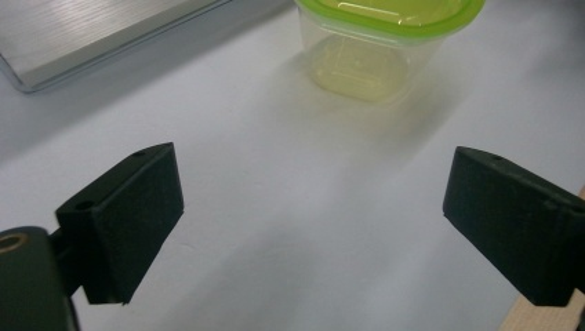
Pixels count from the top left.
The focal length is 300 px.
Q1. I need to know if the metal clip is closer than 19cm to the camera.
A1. This photo doesn't show any metal clip.

